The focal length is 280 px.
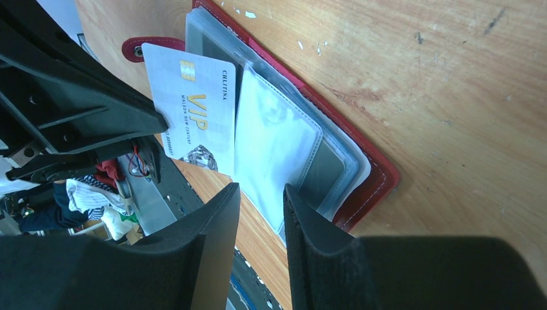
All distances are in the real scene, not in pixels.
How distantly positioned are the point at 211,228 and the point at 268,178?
0.082m

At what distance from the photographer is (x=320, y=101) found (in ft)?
0.409

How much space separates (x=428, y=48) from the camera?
84mm

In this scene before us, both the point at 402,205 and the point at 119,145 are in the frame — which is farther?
the point at 119,145

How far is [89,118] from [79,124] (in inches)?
0.49

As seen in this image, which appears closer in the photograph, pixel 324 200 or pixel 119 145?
pixel 324 200

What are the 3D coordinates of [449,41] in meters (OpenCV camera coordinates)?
(0.052, -0.032, 0.079)

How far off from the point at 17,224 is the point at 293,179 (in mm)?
991

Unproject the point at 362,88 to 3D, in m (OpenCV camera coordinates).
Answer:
(0.035, -0.025, 0.106)

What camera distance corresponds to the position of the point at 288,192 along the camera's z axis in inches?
4.95

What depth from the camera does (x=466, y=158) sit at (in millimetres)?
86

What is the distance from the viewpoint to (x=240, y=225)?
0.809 feet

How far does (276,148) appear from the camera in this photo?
0.483 feet

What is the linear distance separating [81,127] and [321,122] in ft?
0.551

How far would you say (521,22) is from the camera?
67mm

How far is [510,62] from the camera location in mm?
71

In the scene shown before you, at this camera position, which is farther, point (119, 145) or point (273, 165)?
point (119, 145)
